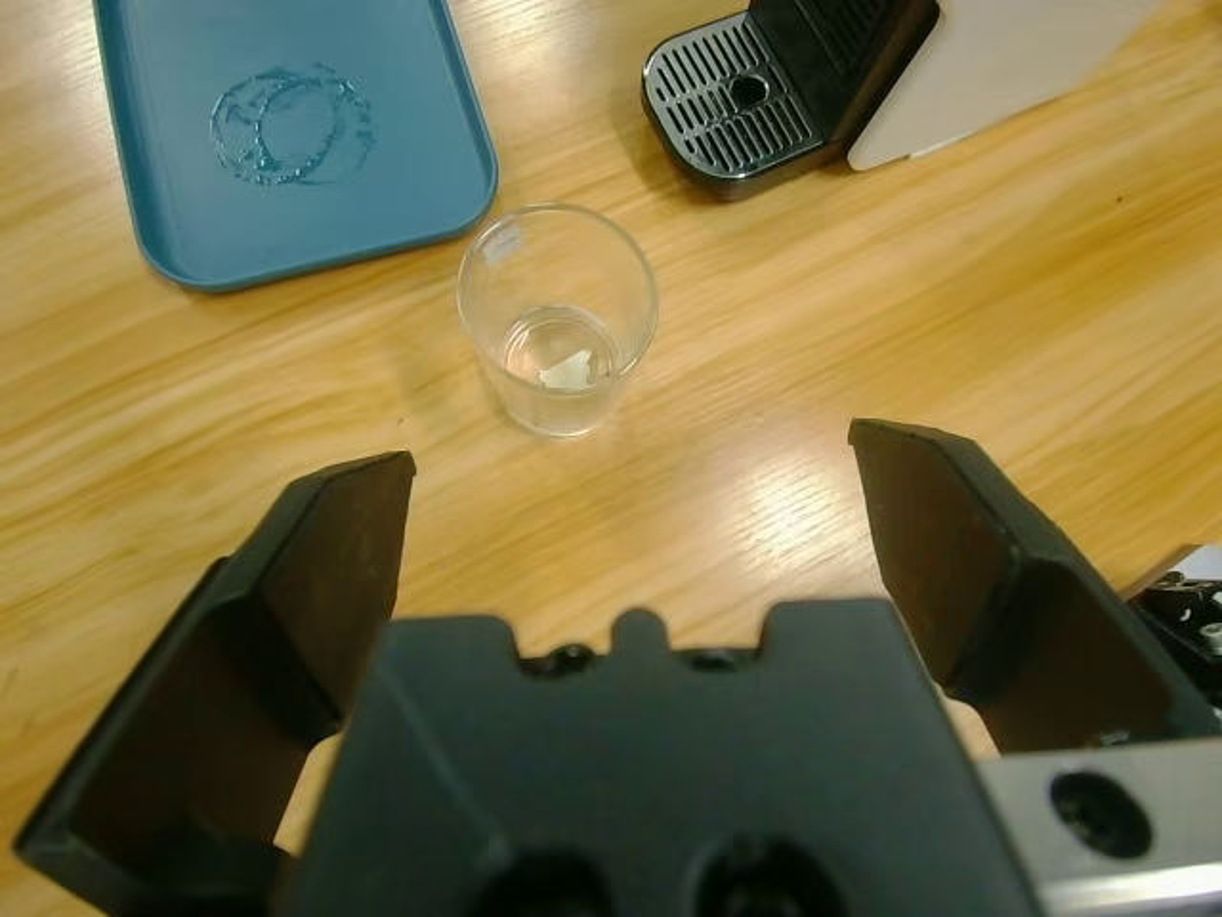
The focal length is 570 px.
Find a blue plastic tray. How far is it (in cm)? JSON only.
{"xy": [298, 134], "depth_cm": 28.0}
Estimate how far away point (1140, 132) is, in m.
0.347
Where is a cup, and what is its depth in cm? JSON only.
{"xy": [558, 291], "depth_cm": 28.8}
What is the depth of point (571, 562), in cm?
27.3
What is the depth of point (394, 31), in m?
0.292
